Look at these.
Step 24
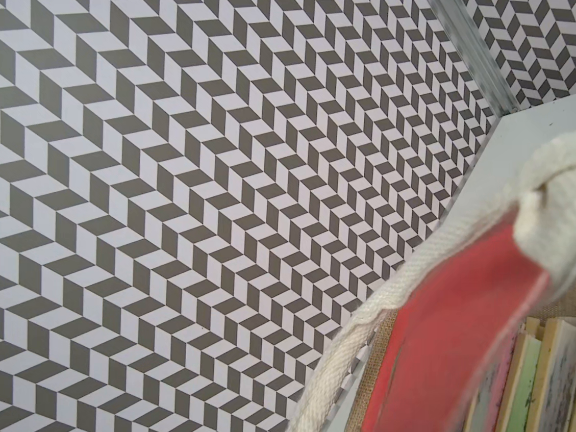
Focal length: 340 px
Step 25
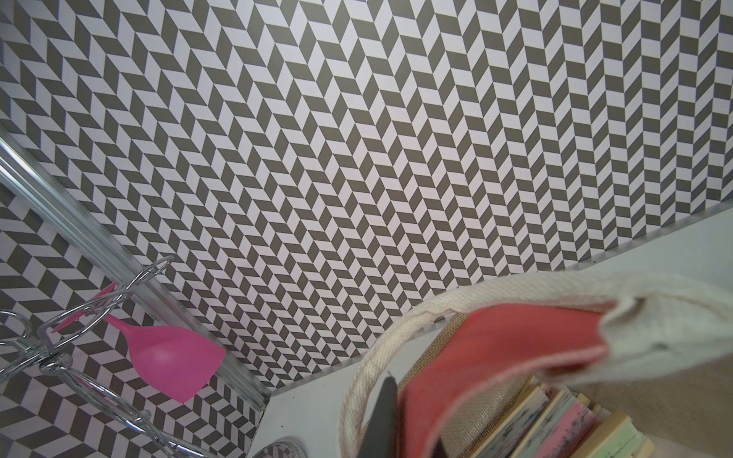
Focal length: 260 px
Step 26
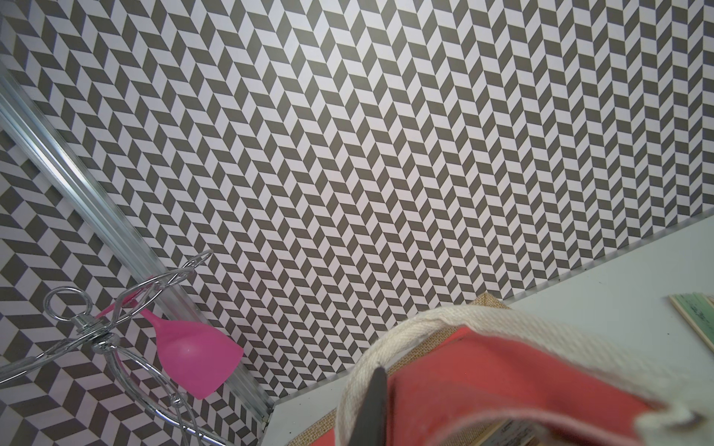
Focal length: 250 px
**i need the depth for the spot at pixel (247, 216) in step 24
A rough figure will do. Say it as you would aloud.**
Forty-seven centimetres

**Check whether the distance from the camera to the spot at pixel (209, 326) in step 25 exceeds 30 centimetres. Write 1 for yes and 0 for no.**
1

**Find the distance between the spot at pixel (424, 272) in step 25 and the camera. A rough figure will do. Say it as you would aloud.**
Forty-six centimetres

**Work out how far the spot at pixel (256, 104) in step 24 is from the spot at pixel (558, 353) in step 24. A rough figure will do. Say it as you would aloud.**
Forty-one centimetres

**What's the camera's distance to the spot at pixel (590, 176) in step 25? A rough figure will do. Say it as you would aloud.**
Forty-one centimetres

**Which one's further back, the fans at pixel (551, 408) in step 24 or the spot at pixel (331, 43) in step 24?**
The spot at pixel (331, 43) in step 24

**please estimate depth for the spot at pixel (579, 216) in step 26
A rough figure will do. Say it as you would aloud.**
Forty-seven centimetres

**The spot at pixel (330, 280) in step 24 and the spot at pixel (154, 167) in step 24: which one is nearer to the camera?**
The spot at pixel (154, 167) in step 24

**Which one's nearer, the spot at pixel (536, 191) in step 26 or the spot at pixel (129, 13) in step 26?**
The spot at pixel (129, 13) in step 26

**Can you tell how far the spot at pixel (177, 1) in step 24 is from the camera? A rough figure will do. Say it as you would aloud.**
Forty-four centimetres

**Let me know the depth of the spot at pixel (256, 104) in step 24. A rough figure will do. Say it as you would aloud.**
Forty-seven centimetres

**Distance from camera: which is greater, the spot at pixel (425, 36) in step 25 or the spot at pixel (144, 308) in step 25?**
The spot at pixel (144, 308) in step 25

